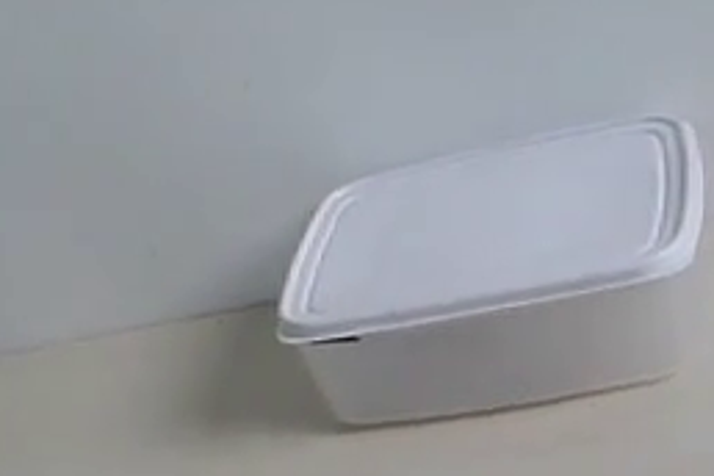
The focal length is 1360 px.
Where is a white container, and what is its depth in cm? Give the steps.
Location: (499, 275)
Edge pixels: (278, 321), (699, 239)
Apparent span = √((699 - 278)² + (321 - 239)²) = 429 px
Actual span ≈ 18.7 cm
Depth = focal length · actual span / apparent span = 1360 · 18.7 / 429 = 59.3 cm
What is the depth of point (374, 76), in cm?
65.7
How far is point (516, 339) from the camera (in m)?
0.575
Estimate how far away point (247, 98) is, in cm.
67.7
